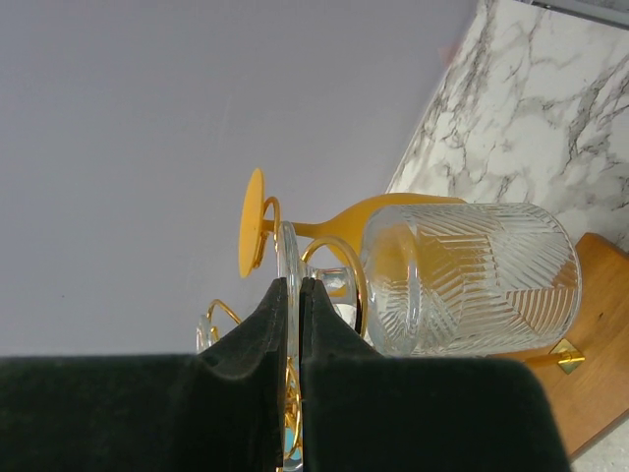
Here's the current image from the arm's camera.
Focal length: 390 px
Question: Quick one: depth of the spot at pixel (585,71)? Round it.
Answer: Approximately 15 in

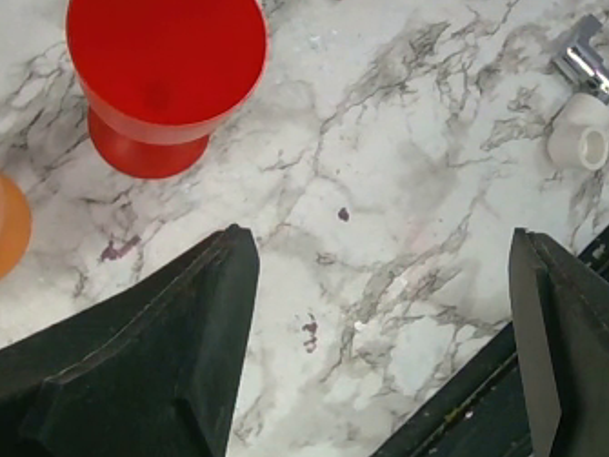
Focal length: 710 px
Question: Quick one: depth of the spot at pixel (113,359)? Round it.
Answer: Approximately 3 in

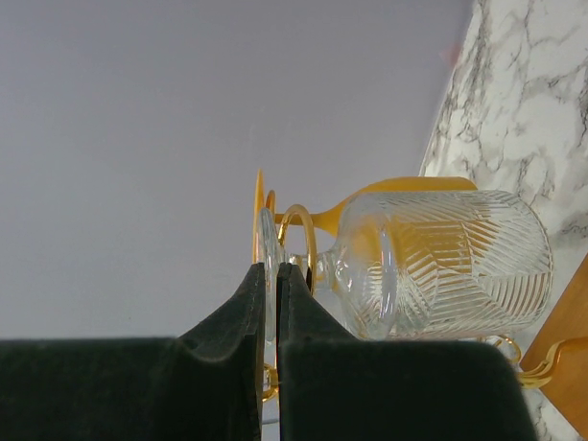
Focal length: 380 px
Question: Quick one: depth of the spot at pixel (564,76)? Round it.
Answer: Approximately 16 in

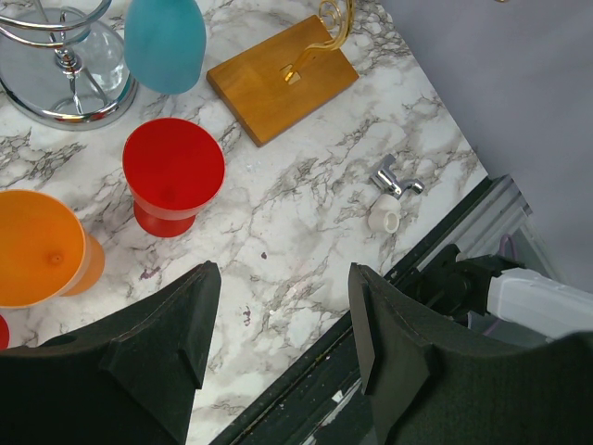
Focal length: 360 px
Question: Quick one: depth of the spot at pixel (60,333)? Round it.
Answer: Approximately 16 in

